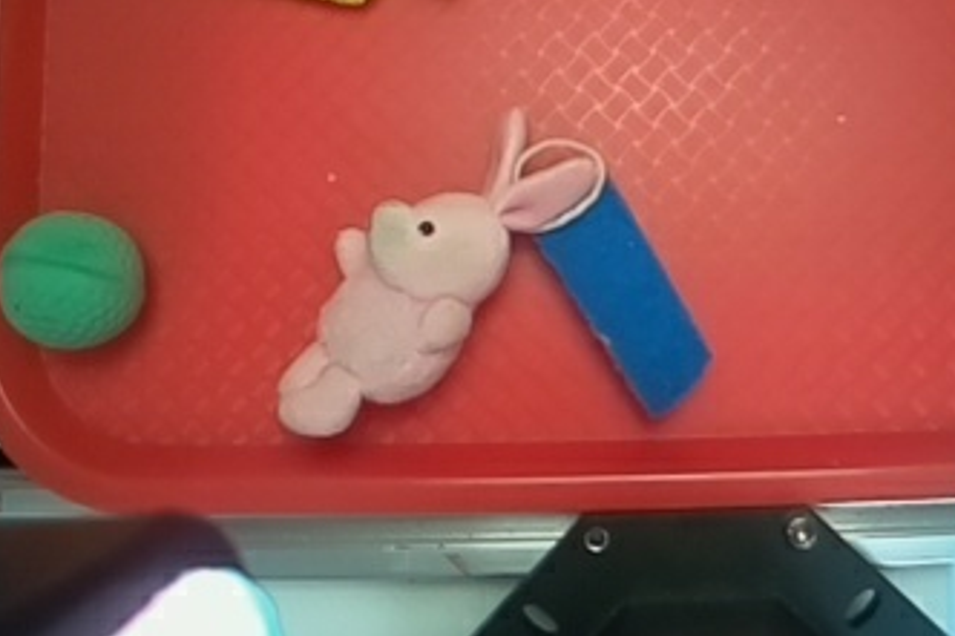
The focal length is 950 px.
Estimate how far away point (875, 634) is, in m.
0.257
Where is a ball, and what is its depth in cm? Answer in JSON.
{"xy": [70, 280], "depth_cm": 25.0}
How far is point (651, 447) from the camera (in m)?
0.280
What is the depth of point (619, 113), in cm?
29.1
